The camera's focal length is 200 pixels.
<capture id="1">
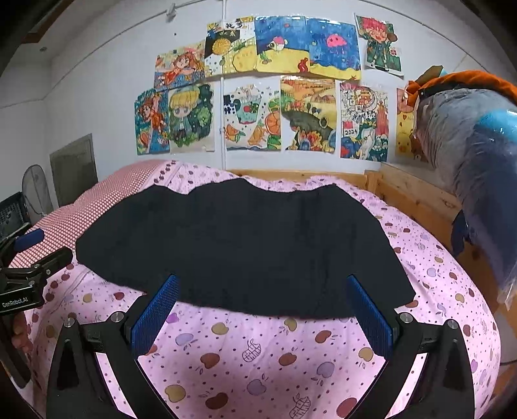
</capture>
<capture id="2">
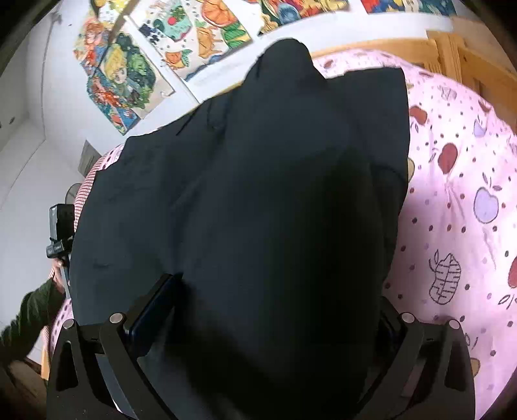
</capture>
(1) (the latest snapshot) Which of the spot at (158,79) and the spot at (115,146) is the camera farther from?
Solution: That's the spot at (115,146).
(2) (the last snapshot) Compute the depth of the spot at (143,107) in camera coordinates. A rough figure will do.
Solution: 24 inches or so.
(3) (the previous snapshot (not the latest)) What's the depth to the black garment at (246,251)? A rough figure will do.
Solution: Estimated at 9 inches.
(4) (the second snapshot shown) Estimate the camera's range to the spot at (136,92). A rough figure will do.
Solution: Its depth is about 21 inches.
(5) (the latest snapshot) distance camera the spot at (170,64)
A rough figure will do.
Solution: Estimated at 17 inches.
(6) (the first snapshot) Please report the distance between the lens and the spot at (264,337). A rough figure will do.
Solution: I'd estimate 7 inches.
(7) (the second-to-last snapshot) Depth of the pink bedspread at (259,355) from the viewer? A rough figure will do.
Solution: Roughly 7 inches from the viewpoint.
